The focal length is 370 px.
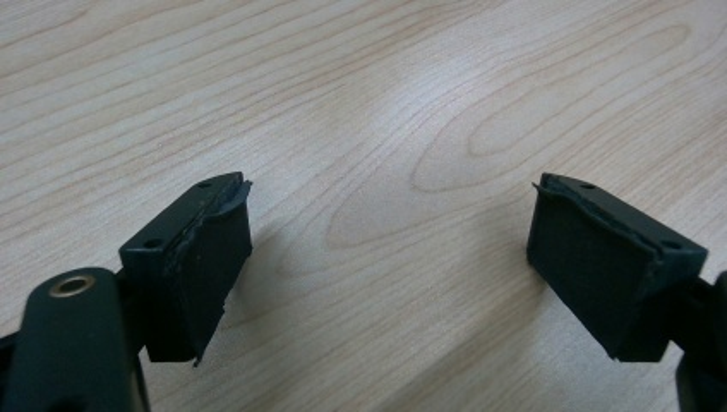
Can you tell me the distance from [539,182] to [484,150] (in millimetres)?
19

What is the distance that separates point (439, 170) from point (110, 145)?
0.11 meters

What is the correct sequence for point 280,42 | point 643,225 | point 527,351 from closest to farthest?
point 643,225
point 527,351
point 280,42

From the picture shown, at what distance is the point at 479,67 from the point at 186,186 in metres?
0.11

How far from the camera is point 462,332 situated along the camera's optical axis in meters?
0.10

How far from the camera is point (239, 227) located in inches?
3.44

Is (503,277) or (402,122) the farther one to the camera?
(402,122)

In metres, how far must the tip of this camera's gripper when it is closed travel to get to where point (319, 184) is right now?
0.03

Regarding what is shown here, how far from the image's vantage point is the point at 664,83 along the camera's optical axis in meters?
0.13

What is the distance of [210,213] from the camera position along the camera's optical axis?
7.6cm

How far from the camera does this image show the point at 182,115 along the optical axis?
0.407ft

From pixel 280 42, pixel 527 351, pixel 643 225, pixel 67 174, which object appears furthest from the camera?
pixel 280 42

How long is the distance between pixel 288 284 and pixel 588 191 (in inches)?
3.00

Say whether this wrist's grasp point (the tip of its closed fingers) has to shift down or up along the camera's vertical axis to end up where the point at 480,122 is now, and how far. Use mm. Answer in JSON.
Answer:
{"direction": "up", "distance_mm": 30}

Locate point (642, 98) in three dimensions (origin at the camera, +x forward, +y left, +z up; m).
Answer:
(0.128, -0.097, 0.037)

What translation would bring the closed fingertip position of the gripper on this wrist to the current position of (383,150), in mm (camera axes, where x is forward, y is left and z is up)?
(7, 4, 20)

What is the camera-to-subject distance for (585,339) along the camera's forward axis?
9.5 cm

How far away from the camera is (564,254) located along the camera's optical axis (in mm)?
84

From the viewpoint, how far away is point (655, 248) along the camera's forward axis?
0.06 metres

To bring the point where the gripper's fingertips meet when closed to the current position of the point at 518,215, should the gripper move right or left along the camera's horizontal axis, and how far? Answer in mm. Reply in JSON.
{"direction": "right", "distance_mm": 36}

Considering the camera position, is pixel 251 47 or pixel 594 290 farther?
pixel 251 47

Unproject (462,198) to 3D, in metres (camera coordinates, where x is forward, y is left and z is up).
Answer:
(0.112, -0.029, 0.002)

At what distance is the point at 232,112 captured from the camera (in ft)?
0.41

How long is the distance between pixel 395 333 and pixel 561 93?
3.93 inches

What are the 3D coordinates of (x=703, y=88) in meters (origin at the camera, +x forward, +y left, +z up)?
(0.130, -0.120, 0.041)

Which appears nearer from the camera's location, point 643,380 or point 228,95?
point 643,380

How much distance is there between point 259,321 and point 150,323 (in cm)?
3.4
